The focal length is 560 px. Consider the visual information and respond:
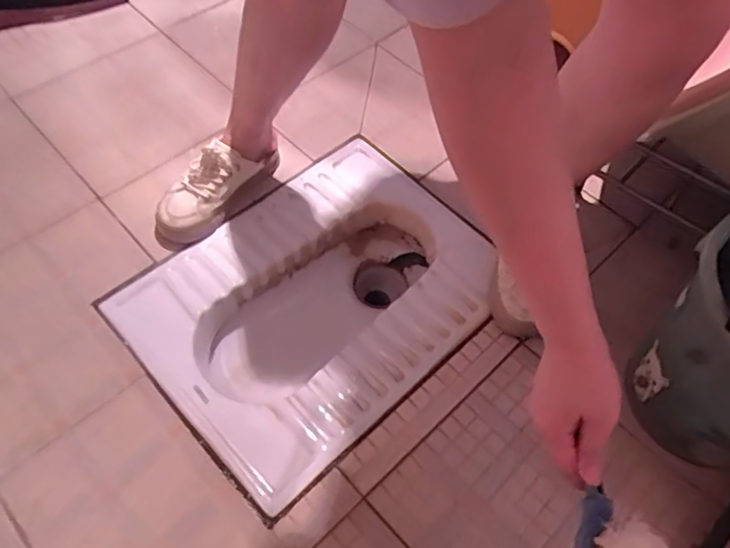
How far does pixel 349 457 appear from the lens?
0.68 metres

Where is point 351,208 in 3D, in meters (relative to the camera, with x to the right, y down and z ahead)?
(-0.022, -0.105, 0.894)

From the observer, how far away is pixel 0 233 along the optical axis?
127.7 centimetres

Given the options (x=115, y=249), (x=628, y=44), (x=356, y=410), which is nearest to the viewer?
(x=628, y=44)

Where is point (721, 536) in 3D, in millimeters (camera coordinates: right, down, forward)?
(409, 301, 644)

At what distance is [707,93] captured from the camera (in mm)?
583

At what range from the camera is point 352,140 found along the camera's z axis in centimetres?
94.9

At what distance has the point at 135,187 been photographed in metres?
0.89

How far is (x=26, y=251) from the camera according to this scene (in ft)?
2.64

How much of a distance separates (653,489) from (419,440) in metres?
0.29

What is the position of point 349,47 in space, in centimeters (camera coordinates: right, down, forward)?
(-2.8, -42.3, 104.8)

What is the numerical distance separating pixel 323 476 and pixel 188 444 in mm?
166

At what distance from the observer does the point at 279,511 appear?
642mm

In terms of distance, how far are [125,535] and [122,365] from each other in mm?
211

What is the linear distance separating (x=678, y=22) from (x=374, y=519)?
568 millimetres

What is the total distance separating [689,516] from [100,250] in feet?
2.81

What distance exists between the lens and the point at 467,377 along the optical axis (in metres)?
0.74

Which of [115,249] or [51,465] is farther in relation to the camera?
[115,249]

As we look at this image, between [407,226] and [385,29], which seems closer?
[407,226]

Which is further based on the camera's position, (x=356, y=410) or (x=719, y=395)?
(x=356, y=410)

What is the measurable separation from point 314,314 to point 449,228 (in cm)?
26.2

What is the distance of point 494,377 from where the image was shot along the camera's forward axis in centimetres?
74.8

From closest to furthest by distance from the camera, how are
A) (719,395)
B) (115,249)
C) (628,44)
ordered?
(628,44) < (719,395) < (115,249)
